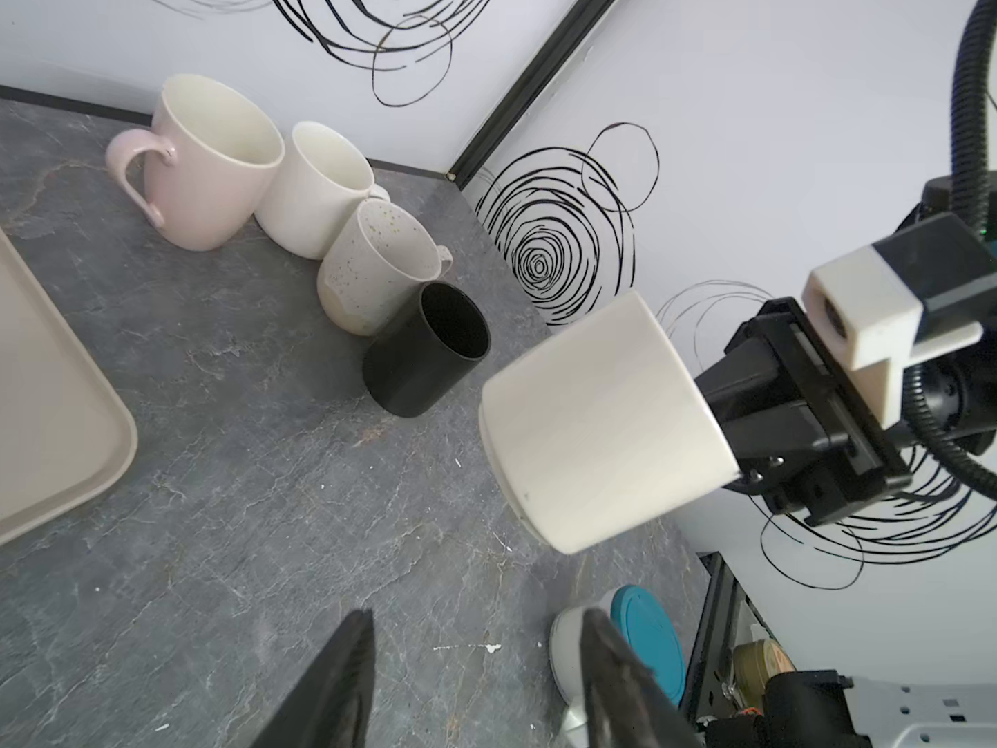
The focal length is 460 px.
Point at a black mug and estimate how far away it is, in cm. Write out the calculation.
Position in the image: (430, 352)
Edge pixels: (376, 402), (473, 301)
Apparent size = √((473 − 376)² + (402 − 301)²) = 140 px
Real size ≈ 12.5 cm
Distance = focal length × real size ÷ apparent size = 460 × 12.5 ÷ 140 = 41.1 cm
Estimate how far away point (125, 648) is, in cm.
23.2
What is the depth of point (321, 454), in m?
0.36
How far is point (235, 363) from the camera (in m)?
0.35
